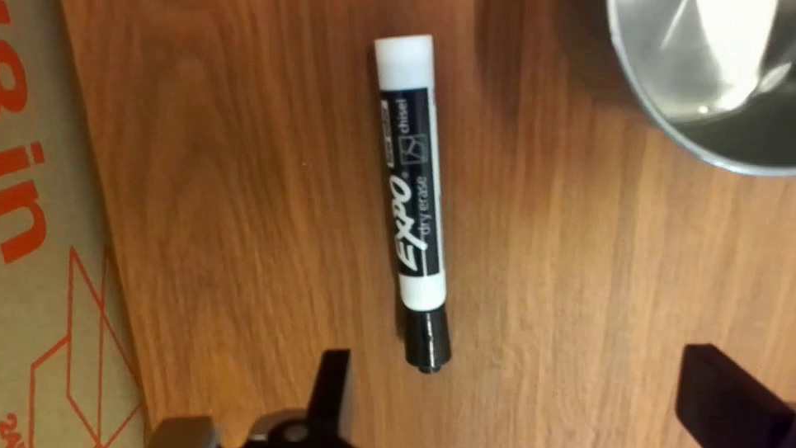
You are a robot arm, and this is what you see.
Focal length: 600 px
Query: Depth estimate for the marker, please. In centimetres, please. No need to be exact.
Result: Maybe 20 cm.
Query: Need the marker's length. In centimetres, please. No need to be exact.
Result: It comes to about 12 cm.
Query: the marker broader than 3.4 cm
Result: No.
